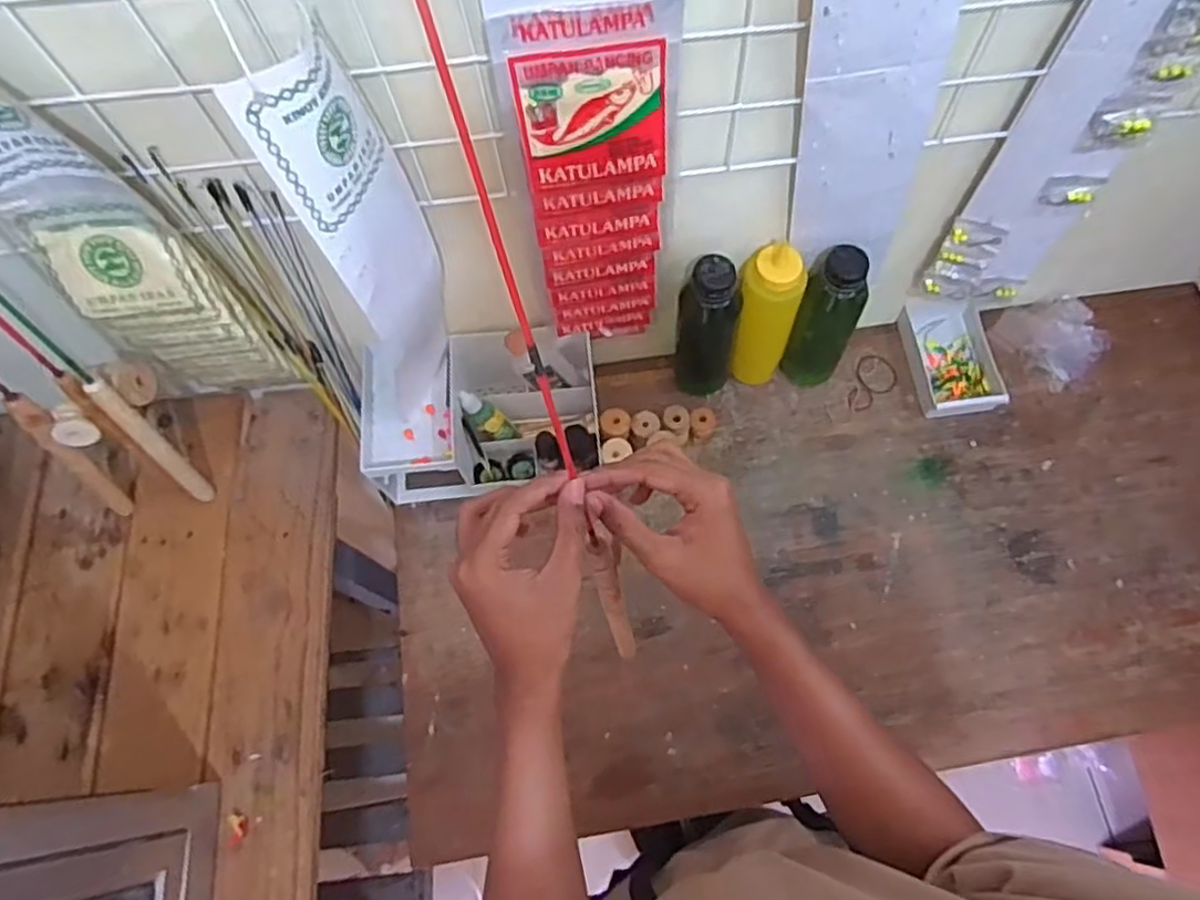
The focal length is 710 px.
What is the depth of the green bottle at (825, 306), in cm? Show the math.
Edges: (852, 244), (806, 387)
Real size ≈ 15.8 cm
Size in the image = √((852 − 806)² + (387 − 244)²) = 150 px
Depth = focal length × real size / size in the image = 710 × 15.8 / 150 = 74.8 cm
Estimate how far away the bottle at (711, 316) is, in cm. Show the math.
Edges: (713, 253), (701, 396)
Real size ≈ 15.1 cm
Size in the image = √((713 − 701)² + (396 − 253)²) = 144 px
Depth = focal length × real size / size in the image = 710 × 15.1 / 144 = 74.5 cm
